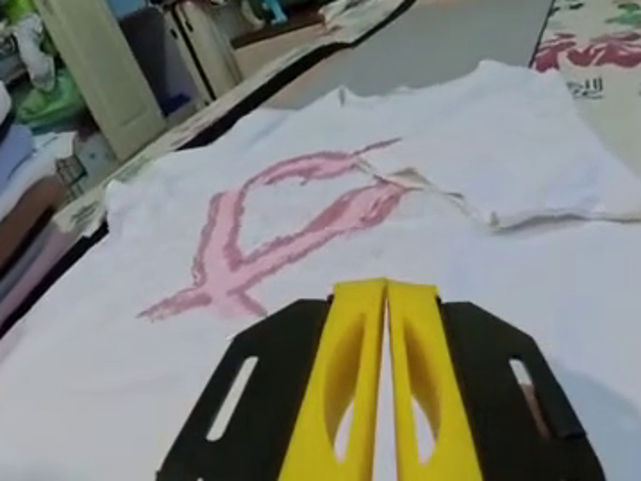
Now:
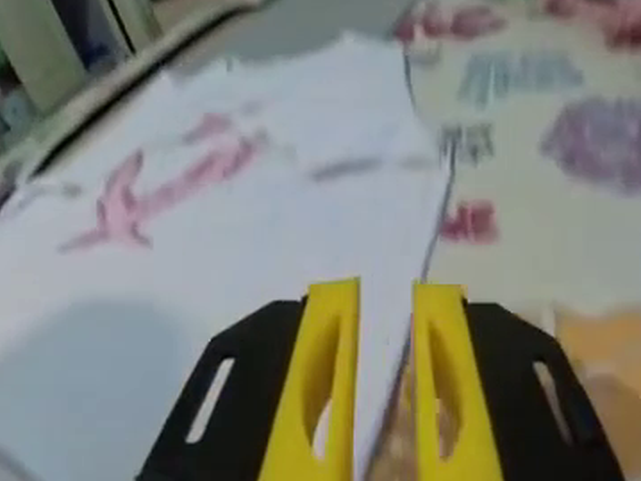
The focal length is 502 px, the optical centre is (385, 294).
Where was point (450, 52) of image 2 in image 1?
[615, 82]
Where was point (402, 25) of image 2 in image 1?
[540, 55]
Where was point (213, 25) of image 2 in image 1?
[308, 62]
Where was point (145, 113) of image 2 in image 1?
[243, 155]
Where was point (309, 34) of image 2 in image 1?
[429, 67]
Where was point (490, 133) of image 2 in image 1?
out of view
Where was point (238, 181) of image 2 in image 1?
[386, 238]
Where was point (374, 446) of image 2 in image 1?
out of view
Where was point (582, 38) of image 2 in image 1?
out of view
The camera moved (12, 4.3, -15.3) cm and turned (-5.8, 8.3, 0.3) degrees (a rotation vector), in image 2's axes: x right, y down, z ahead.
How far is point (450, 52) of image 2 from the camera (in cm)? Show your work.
Same point in image 1: (615, 82)
Lens distortion: too large to triangulate
Depth ≈ 78.4 cm
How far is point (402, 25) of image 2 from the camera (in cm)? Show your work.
Same point in image 1: (540, 55)
Lens distortion: too large to triangulate
Depth ≈ 93.7 cm
